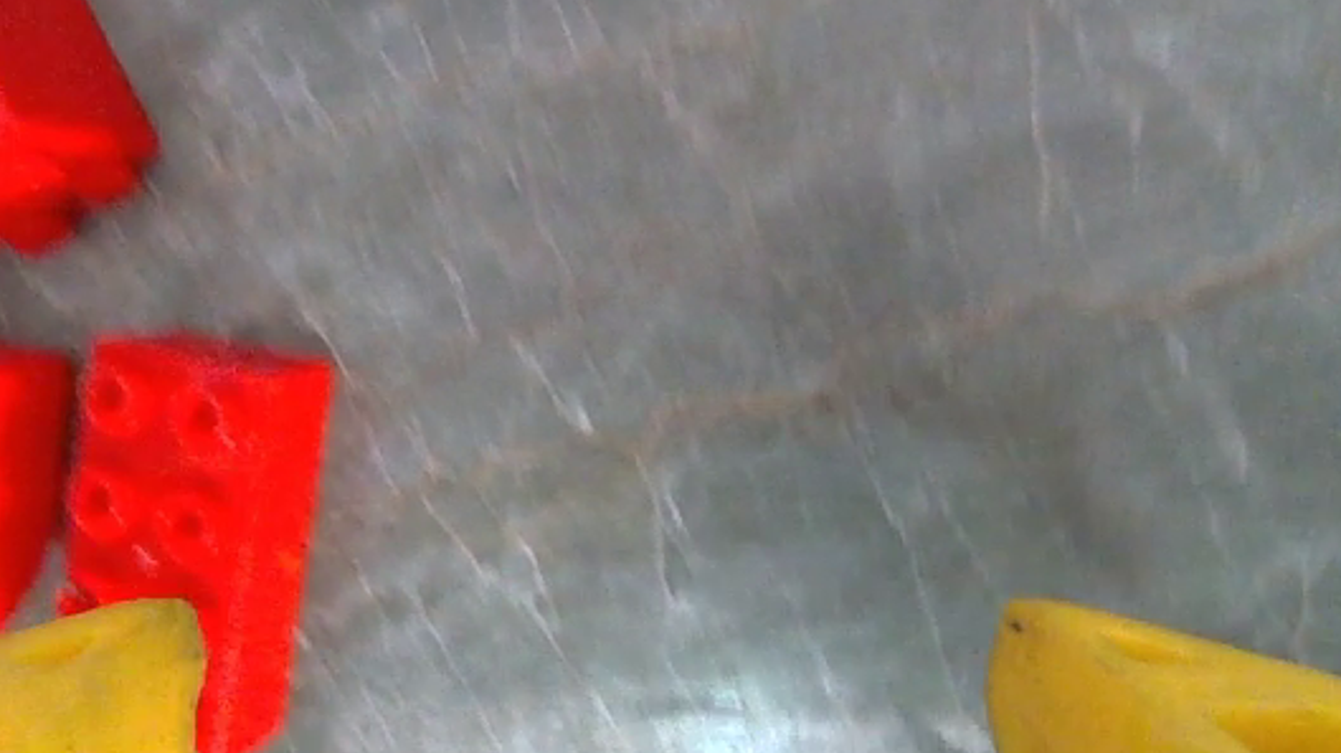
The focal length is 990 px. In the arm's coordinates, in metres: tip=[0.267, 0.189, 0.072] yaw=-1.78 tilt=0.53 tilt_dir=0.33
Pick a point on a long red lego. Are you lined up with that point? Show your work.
Long red lego: at (191, 500)
Spot straight below the gripper: (704, 509)
Gap right in the image ≈ -0.070 m
Gap up in the image ≈ 0.002 m
Image right, in the arm's axes = (cos(yaw), sin(yaw)) = (cos(-1.78), sin(-1.78)) = (-0.208, -0.978)
Image up, in the arm's axes = (-sin(yaw), cos(yaw)) = (0.978, -0.208)
Move = gap right * image right + gap up * image up = -0.070 * (-0.208, -0.978) + 0.002 * (0.978, -0.208) = (0.017, 0.068) m
New position = tip + move = (0.267, 0.189) + (0.017, 0.068) = (0.284, 0.257) m
Length of the move = sqrt(0.017^2 + 0.068^2) = 0.070 m
Lined up (within 0.02 m)? 0.070 >= 0.02, so no
